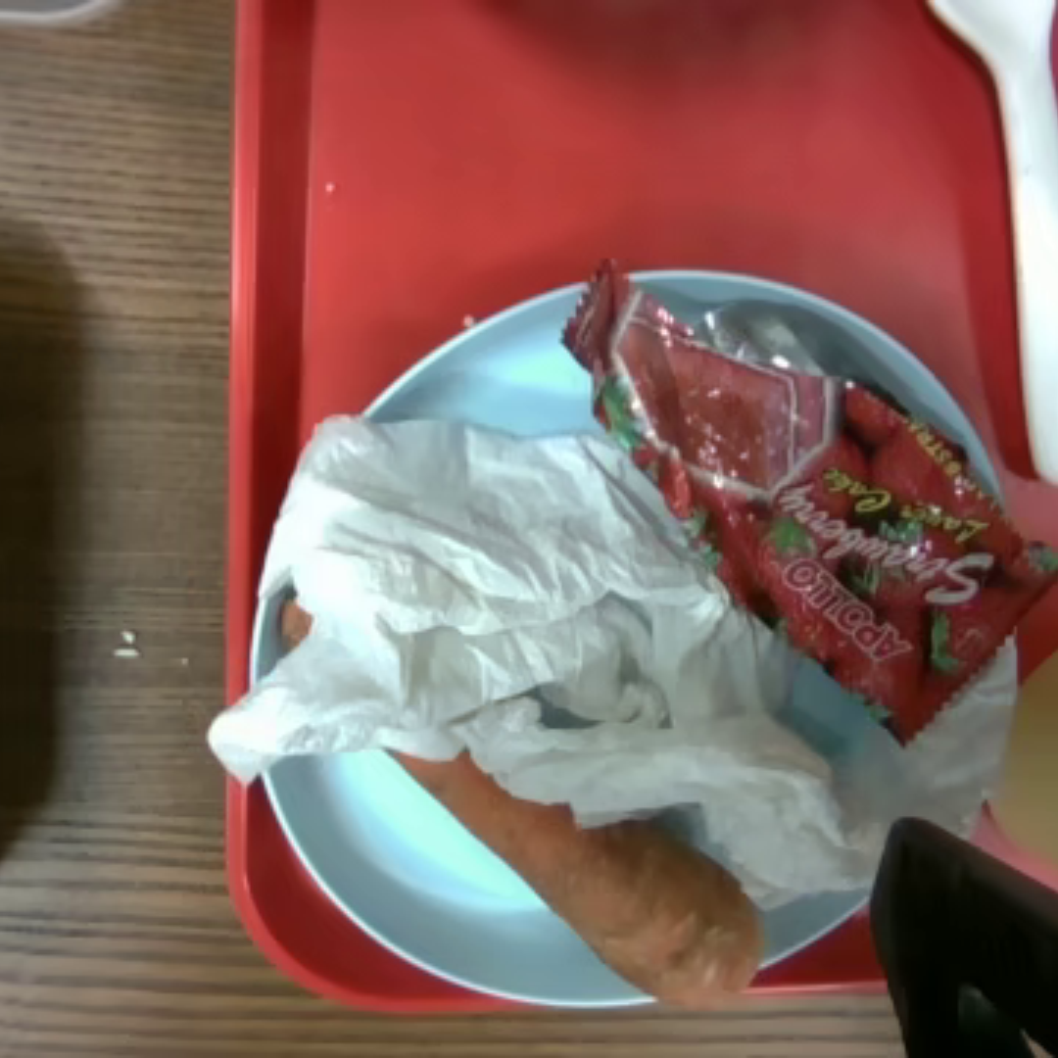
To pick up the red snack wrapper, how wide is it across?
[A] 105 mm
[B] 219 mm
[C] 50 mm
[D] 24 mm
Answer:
C
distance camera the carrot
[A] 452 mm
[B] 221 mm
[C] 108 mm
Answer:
B
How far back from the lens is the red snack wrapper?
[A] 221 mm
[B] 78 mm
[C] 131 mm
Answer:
A
